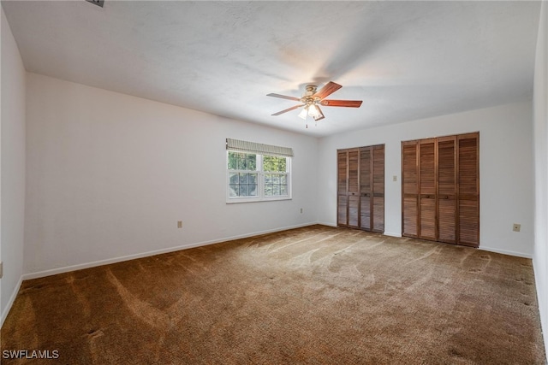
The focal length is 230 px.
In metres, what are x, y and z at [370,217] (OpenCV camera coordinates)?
(2.16, 0.79, 5.25)

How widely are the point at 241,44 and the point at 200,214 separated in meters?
2.86

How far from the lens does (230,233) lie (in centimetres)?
450

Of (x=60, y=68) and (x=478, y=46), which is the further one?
(x=60, y=68)

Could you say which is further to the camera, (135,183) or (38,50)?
(135,183)

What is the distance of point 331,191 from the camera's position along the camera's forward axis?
6012 millimetres

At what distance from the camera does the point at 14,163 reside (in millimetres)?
2193

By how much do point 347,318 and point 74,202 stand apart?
11.2 ft

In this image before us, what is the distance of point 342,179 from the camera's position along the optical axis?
5785 millimetres

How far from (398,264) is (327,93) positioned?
246cm

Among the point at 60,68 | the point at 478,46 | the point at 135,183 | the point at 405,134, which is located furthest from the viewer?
the point at 405,134

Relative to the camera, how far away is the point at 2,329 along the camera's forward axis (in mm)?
1748

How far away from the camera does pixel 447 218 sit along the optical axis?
425 centimetres

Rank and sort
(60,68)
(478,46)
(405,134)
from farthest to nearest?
(405,134), (60,68), (478,46)

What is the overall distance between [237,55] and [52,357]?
107 inches

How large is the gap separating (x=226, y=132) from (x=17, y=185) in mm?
2868

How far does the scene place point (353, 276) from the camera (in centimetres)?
278

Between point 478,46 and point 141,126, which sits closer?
point 478,46

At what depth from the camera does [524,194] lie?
355 cm

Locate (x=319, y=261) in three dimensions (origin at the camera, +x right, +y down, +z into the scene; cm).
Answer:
(64, 112, 328)

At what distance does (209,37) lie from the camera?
202 cm

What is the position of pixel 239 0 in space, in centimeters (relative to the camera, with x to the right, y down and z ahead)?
(-24, -126, 162)

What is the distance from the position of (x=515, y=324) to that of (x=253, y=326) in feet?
6.81
